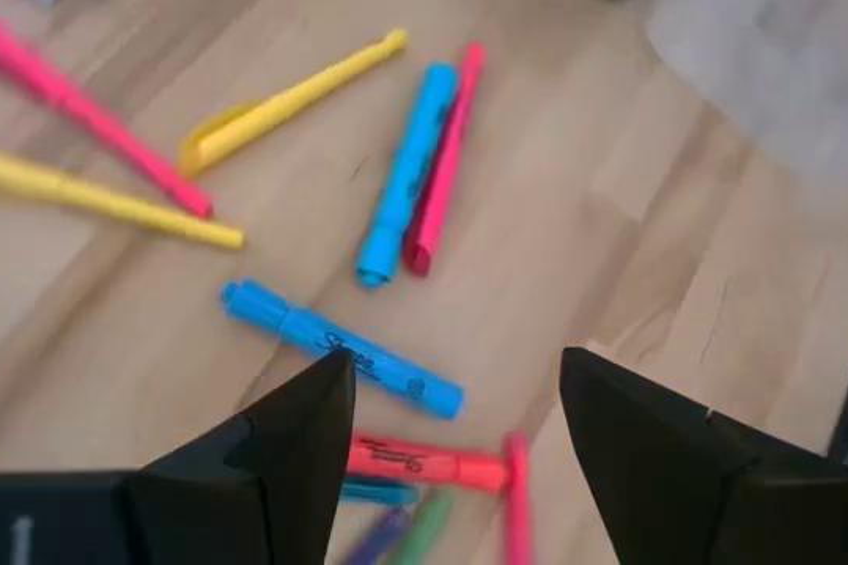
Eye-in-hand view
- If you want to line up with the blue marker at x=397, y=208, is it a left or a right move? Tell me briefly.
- Left for the blue marker at x=397, y=208.
